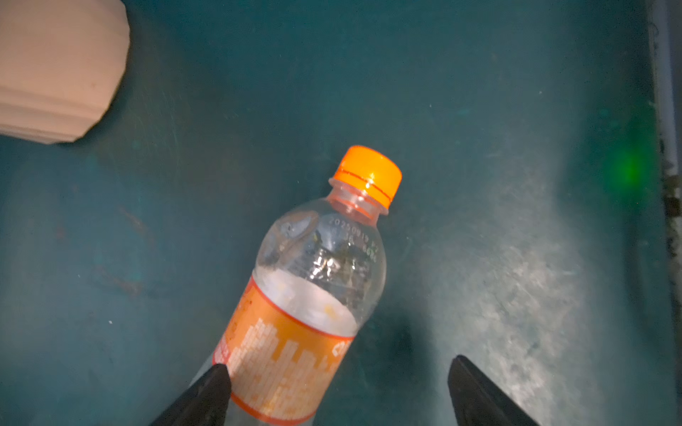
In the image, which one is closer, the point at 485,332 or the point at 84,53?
the point at 485,332

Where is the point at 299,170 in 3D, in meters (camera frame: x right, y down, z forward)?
(-0.024, -0.039, 0.160)

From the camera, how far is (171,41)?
202mm

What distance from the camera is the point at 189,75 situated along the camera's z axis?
0.194 m

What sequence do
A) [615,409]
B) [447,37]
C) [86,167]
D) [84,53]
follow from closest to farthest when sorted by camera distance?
[615,409], [447,37], [84,53], [86,167]

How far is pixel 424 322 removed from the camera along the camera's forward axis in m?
0.132

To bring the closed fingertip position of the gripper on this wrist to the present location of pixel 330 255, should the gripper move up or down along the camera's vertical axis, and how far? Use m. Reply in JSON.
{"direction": "up", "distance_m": 0.042}

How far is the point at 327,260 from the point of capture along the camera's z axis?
0.326ft

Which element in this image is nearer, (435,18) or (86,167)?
(435,18)

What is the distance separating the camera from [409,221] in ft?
0.457

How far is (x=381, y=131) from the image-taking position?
148 millimetres

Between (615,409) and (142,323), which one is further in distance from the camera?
(142,323)

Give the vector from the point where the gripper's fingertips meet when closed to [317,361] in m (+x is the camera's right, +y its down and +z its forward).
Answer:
(-0.006, -0.004, 0.001)

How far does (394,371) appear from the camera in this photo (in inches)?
5.27

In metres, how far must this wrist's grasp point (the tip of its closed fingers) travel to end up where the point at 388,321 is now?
0.053

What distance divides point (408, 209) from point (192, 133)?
0.569 ft

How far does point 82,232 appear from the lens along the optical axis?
210mm

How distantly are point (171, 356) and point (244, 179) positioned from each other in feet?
0.428

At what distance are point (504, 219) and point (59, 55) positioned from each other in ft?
0.963

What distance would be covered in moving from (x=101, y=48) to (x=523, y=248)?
1.013 feet

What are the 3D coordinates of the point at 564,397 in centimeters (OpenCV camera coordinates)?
(11.0, 7.3, 11.4)

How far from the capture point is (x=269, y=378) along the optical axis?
0.091 metres

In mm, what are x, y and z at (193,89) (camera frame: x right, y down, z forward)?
(-114, -109, 192)

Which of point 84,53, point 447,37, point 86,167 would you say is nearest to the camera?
point 447,37

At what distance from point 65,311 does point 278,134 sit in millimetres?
236

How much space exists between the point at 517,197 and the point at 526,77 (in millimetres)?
63

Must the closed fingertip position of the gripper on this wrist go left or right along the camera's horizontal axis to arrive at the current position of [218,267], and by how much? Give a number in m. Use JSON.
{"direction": "left", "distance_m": 0.082}
